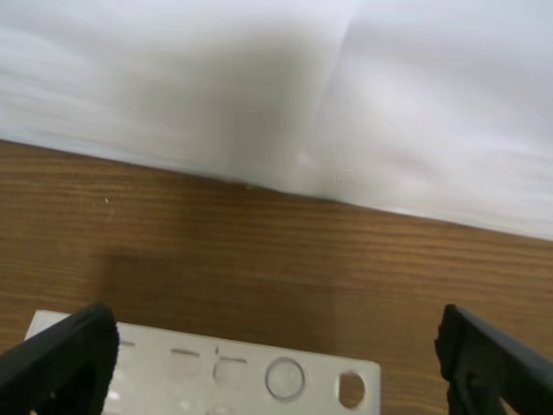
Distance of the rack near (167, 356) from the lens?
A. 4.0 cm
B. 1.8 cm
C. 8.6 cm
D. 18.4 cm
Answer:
D.
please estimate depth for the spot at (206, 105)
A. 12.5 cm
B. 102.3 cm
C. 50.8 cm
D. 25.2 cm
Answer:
D.
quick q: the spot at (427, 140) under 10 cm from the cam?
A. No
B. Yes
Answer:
A.
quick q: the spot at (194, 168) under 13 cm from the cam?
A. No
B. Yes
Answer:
A.
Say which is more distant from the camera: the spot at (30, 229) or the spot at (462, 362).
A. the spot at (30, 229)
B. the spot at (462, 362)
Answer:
A.
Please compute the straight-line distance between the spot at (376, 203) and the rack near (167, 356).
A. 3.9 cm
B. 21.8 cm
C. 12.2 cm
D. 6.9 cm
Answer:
B.
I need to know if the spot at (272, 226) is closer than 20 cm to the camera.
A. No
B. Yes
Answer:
A.
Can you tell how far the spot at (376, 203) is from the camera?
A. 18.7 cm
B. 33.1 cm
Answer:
B.
